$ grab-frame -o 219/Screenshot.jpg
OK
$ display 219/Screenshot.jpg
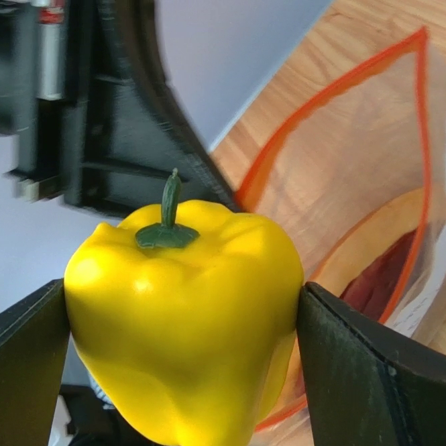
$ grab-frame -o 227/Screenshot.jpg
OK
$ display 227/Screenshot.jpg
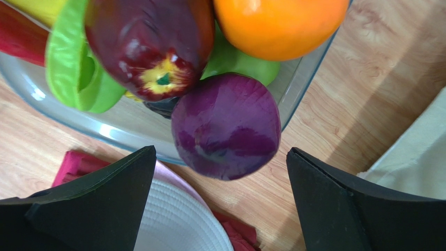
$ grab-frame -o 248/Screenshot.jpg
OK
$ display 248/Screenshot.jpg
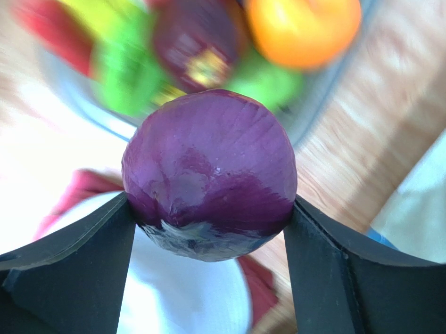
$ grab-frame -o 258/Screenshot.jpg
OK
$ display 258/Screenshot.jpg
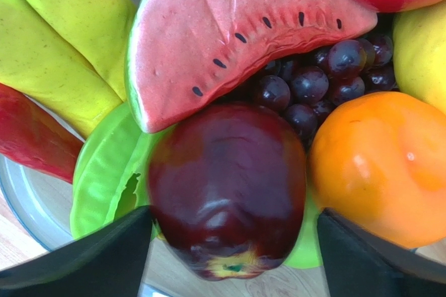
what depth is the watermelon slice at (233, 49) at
14.5 cm.
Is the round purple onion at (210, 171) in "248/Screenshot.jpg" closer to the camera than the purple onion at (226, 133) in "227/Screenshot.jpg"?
Yes.
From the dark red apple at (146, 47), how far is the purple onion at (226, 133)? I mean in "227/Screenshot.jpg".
6.4 cm.
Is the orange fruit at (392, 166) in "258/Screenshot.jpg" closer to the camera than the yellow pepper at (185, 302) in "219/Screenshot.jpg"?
No.
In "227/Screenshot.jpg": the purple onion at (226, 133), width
7.2 cm.
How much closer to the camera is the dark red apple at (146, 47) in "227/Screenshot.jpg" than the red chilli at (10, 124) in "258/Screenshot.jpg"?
4.4 cm.
